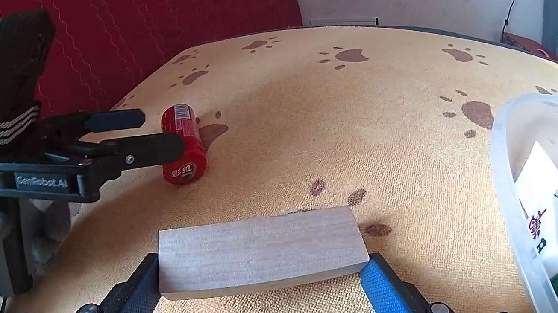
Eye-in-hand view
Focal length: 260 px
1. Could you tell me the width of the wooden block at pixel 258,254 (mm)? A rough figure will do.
Roughly 32 mm.
